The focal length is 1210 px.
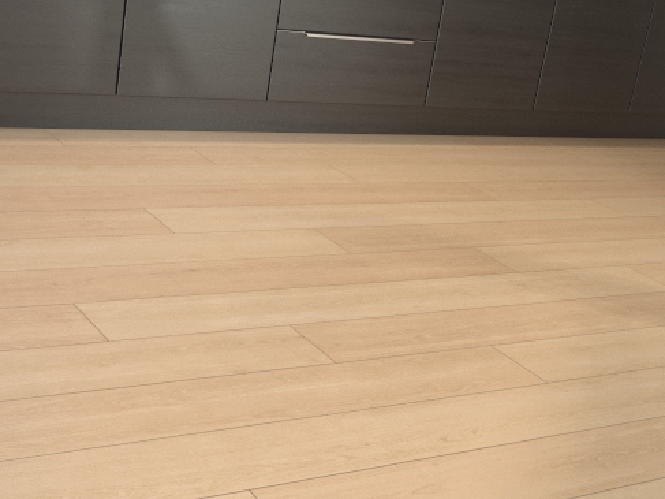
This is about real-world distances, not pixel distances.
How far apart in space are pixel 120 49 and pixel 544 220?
4.30 ft

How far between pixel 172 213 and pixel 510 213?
40.2 inches

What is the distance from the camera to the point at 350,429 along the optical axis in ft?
6.60

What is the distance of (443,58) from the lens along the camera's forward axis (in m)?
4.13

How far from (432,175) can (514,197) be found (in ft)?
0.88

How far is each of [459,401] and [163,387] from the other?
0.53m

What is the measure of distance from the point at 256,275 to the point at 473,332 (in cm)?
49

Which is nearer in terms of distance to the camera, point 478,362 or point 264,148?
point 478,362

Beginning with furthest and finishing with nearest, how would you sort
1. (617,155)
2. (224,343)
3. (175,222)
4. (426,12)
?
(617,155) → (426,12) → (175,222) → (224,343)

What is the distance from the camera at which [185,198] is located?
3.10 metres

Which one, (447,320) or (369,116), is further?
(369,116)

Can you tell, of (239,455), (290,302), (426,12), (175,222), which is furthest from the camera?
(426,12)

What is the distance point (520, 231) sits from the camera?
3.30 meters

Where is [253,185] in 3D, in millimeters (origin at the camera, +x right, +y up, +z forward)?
(-214, 175, 3316)

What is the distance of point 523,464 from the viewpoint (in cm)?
199

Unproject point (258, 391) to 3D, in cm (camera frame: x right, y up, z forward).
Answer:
(-13, -25, 210)

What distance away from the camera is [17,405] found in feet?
6.32

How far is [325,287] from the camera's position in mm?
2640

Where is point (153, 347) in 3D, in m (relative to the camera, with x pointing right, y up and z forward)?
(-0.32, -0.18, 2.21)

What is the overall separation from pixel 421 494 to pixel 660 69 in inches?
129

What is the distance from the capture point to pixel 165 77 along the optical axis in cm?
362

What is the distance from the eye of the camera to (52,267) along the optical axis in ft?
8.23

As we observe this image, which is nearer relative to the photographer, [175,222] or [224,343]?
[224,343]
